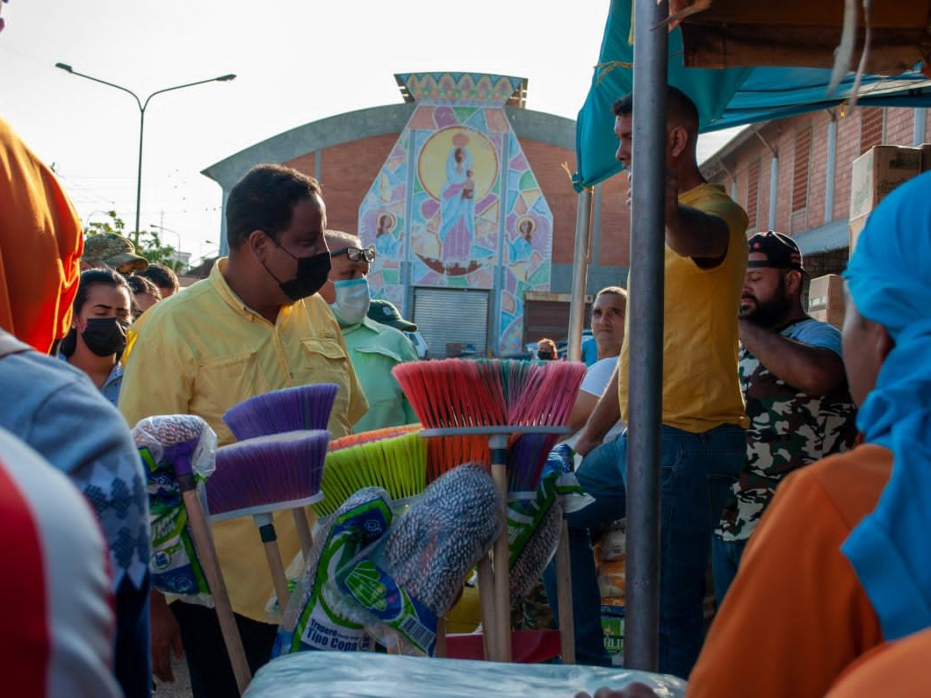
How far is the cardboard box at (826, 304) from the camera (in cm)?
570.7
